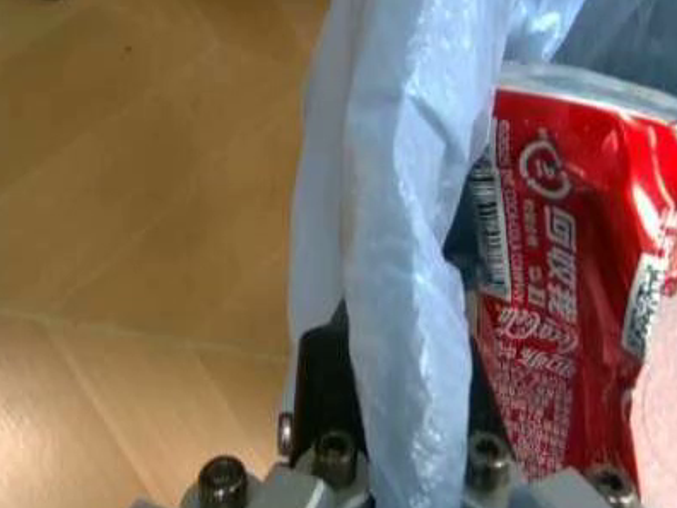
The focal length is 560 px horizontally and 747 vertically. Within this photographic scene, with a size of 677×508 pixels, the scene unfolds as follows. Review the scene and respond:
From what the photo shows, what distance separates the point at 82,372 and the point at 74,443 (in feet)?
0.244

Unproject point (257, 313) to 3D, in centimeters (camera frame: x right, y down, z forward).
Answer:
(-12.7, 7.1, 87.4)

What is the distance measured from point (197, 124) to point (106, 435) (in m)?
0.390

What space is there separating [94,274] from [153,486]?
0.796 ft

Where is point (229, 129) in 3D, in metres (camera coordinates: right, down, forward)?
(-0.178, -0.153, 0.931)

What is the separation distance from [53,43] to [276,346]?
1.580ft

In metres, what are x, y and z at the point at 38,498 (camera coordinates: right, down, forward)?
(-0.391, 0.239, 0.701)

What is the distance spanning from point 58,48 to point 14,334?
0.335 meters

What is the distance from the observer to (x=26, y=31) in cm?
84.5

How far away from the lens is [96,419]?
752 mm

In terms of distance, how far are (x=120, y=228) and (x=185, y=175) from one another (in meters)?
0.119

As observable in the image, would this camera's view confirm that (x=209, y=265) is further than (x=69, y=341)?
Yes

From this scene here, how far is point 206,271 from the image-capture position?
859 mm

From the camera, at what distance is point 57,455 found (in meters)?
0.721

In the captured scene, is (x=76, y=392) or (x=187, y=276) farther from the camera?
(x=187, y=276)

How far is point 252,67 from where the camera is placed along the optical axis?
0.973 metres

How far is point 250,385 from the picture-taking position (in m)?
0.843

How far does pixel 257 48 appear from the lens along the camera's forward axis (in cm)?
98.6

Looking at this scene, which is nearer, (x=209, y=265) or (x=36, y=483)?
(x=36, y=483)

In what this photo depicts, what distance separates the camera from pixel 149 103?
2.916 ft

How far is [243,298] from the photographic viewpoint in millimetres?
872
